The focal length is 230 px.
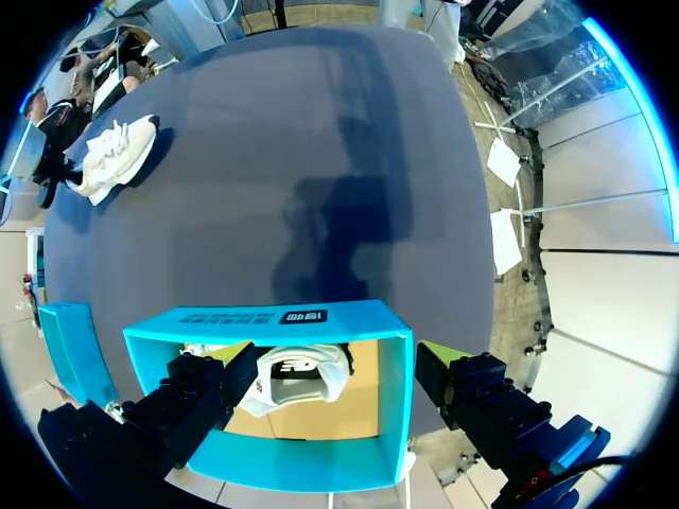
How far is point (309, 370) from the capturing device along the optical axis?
11.41 inches

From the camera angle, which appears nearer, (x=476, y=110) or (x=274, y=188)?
(x=274, y=188)

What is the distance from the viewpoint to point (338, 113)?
13.03 inches

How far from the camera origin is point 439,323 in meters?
0.35

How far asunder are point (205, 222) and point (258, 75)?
31.8 centimetres

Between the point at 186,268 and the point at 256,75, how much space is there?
40.4 centimetres

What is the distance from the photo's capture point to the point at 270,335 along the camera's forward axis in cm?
21.0

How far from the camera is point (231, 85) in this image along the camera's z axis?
0.32m

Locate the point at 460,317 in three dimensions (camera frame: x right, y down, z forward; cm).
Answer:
(22.1, 10.4, 35.0)

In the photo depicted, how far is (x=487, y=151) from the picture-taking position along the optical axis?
1117 millimetres

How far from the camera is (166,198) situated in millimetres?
323

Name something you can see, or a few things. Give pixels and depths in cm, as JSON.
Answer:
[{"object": "blue shoebox", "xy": [266, 319], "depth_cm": 26.2}]

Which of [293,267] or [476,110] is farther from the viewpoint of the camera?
[476,110]

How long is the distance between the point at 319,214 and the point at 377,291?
5.76 inches

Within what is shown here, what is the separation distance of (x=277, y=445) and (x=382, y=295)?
36.8 centimetres

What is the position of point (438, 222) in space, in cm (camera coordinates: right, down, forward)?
(16.7, -6.2, 34.3)

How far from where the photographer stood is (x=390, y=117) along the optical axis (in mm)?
334
